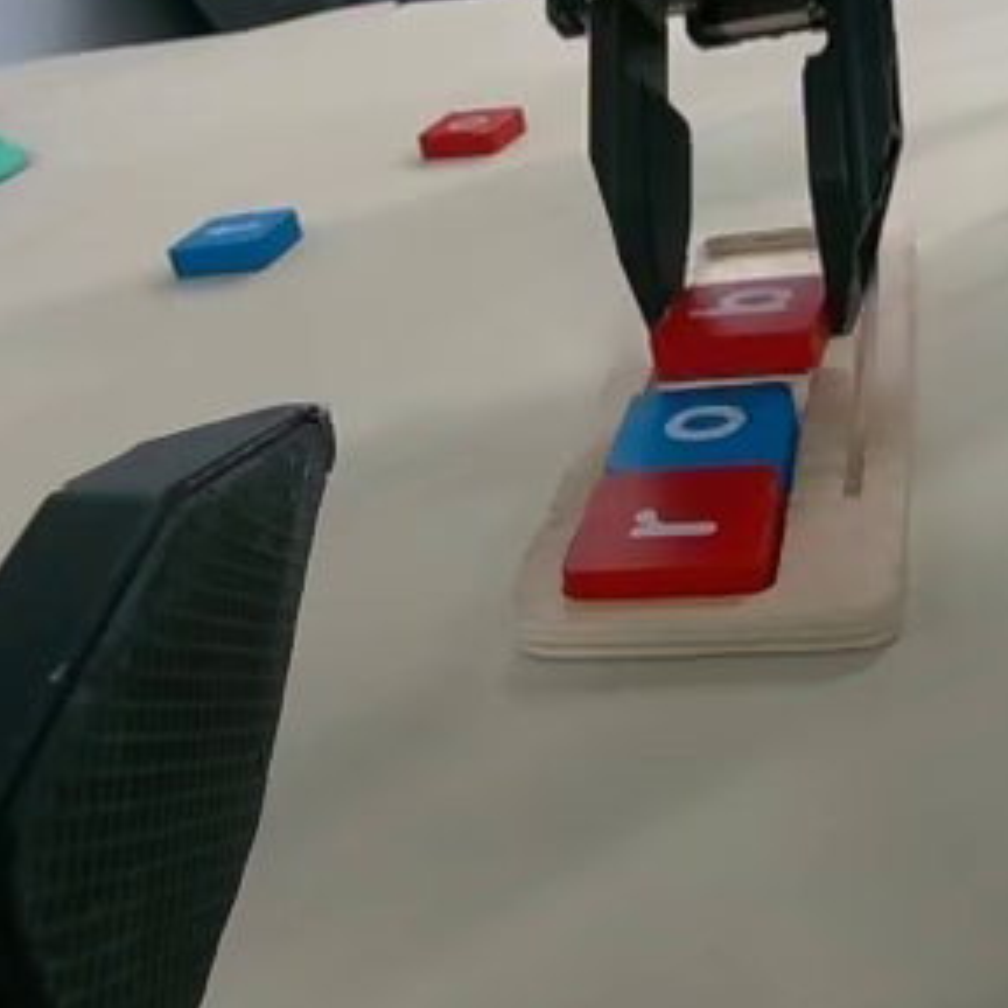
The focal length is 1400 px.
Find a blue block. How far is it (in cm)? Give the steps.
Position in the image: (243, 243)
Endpoints: (169, 253), (300, 234)
Apparent span = √((300 − 169)² + (253 − 234)²) = 132 px
True span ≈ 3.7 cm
Distance = focal length × true span ÷ apparent span = 1400 × 3.7 ÷ 132 = 39.2 cm
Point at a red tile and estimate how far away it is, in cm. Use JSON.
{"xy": [663, 533], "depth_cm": 20.4}
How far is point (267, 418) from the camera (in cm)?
10.1
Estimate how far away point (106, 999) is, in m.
0.064
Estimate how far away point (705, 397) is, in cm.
23.5
